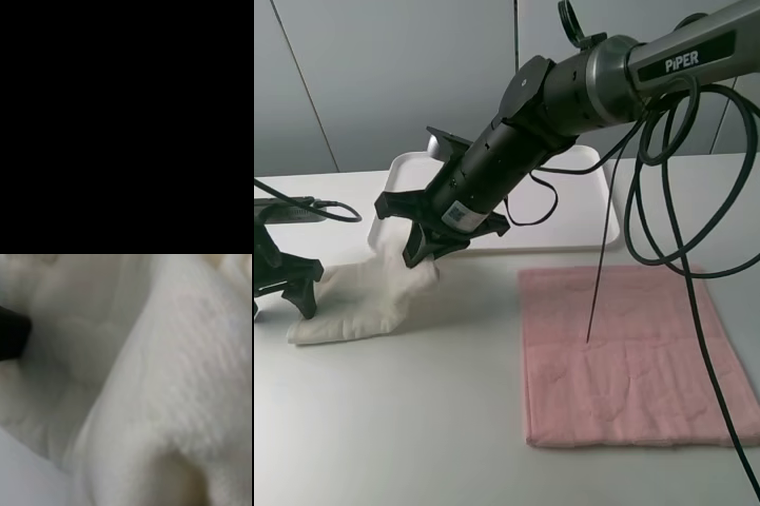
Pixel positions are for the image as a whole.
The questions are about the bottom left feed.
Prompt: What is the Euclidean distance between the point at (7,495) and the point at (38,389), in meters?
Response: Around 0.073 m, point to point.

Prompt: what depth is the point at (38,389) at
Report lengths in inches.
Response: It's 9.2 in away.

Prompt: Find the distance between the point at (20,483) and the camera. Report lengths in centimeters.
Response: That's 26.0 cm.

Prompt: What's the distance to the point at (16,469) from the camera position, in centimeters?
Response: Depth: 26.1 cm.

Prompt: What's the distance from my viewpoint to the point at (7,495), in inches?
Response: Approximately 10.5 in.

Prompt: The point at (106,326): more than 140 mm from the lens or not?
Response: yes

